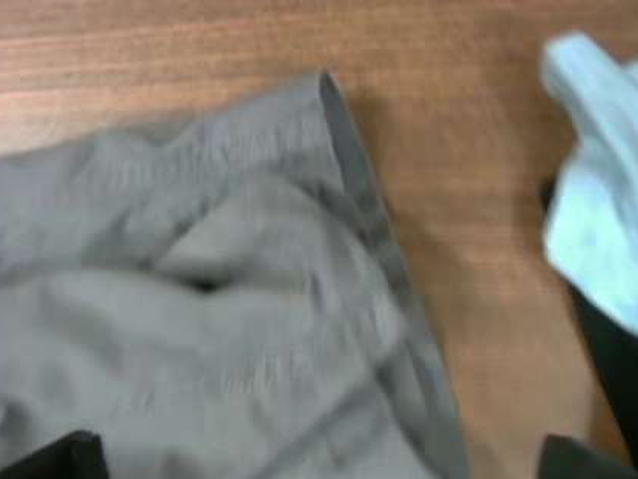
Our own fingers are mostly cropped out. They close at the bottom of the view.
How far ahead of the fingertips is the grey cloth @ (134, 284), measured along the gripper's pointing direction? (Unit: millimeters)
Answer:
130mm.
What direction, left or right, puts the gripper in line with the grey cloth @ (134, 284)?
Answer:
Left!
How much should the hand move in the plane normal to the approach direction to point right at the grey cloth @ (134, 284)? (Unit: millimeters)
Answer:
85mm left; 26mm down.
